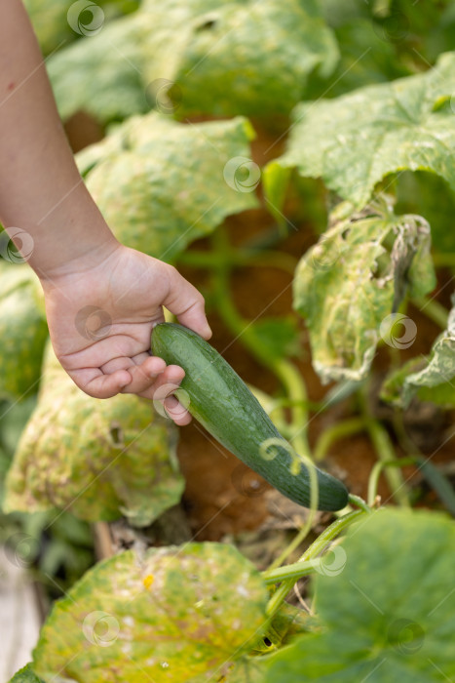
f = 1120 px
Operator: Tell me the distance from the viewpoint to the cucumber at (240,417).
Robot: About 58.7 cm.
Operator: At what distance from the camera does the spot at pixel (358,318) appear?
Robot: About 66.0 cm.
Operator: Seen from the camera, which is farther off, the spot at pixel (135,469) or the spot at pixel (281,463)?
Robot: The spot at pixel (135,469).
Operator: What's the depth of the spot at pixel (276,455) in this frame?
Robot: About 59.8 cm.
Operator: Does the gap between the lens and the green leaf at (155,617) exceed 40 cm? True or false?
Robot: True.
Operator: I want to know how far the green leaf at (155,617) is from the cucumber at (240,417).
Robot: About 11.0 cm.
